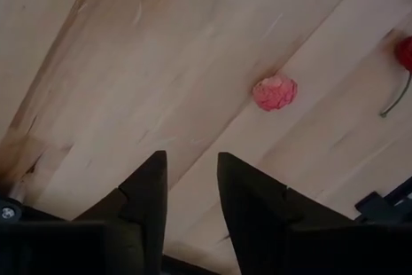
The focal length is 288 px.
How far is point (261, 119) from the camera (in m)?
0.23
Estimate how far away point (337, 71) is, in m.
0.21
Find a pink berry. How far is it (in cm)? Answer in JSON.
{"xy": [274, 93], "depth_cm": 19.4}
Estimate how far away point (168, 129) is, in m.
0.22
